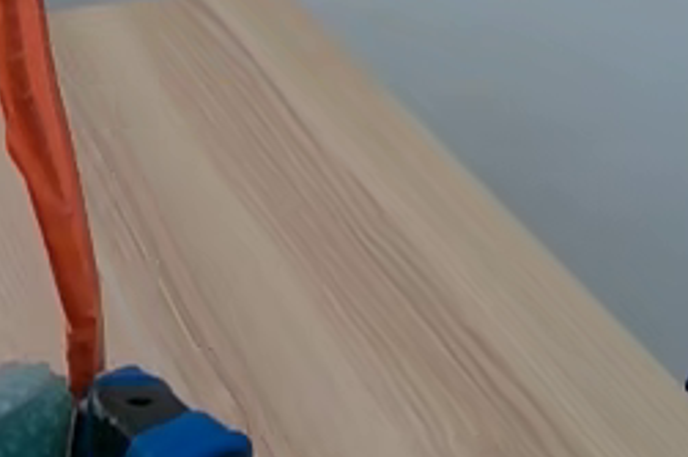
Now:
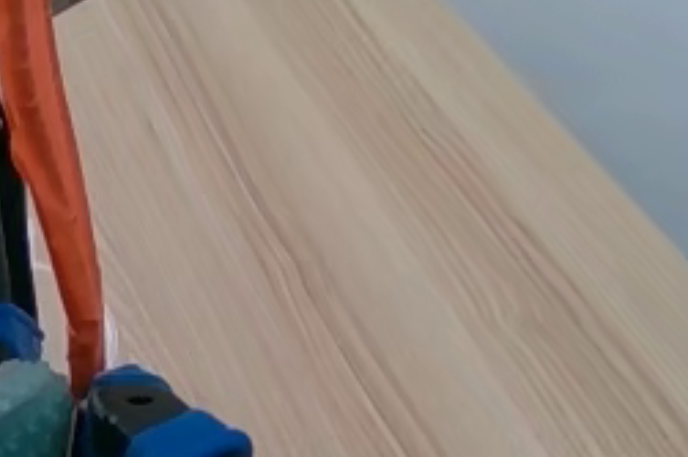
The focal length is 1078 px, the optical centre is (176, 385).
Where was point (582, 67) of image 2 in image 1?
[544, 130]
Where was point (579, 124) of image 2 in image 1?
[548, 187]
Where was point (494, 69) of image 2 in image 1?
[440, 161]
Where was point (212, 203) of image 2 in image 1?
[147, 340]
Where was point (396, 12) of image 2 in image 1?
[335, 108]
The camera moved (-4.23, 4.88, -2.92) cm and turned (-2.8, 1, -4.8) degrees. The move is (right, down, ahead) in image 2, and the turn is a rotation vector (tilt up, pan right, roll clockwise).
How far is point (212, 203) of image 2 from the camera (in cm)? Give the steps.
Same point in image 1: (147, 340)
Lens distortion: small
Corrected for the turn = (147, 340) rotated by (2.8, -1, 4.8) degrees = (134, 284)
Parallax in y = 284 − 203 = 81 px
Pixels from centre = 284 − 385 = -101 px
Depth = (focal length × move down − pixels from centre × move ahead) ÷ parallax = (1078 × 4.88 − (-101) × (-2.92)) ÷ 81 = (5260.64 − 294.92) ÷ 81 = 4965.72 ÷ 81 = 61.3 cm
